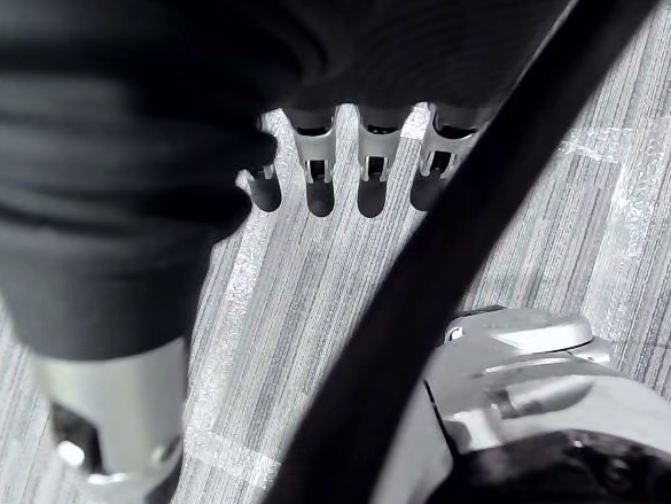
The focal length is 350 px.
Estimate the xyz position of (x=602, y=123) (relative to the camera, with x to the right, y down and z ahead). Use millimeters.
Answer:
(434, -209, 597)

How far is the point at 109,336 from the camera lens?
0.063m

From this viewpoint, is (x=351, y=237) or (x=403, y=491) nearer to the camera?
(x=403, y=491)

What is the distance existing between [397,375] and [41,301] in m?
0.069

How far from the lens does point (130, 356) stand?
0.066 meters

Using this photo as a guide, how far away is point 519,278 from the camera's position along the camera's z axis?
0.584m

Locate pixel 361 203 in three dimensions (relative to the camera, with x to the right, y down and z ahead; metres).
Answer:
(0.012, -0.023, 0.169)

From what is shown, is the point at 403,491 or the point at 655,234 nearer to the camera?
the point at 403,491

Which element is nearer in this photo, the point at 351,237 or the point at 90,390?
the point at 90,390

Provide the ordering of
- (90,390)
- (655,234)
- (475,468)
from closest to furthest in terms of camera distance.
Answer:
(90,390) < (475,468) < (655,234)

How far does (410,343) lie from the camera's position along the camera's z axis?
0.071 metres

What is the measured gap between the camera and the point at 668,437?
9.9cm

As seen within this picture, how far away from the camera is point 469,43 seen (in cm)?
6.5

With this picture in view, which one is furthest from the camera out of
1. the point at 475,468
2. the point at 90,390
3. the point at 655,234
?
the point at 655,234

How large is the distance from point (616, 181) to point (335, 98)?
0.678m

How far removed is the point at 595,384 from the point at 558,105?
0.325 feet

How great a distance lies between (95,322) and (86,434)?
0.089ft

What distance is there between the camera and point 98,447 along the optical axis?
69 mm

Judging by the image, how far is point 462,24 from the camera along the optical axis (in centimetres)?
6.5

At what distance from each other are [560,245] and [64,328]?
2.166 ft

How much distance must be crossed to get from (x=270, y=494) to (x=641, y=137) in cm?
76.2

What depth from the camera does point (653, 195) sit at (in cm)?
57.1

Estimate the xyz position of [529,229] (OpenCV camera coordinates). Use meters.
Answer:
(0.314, -0.036, 0.586)
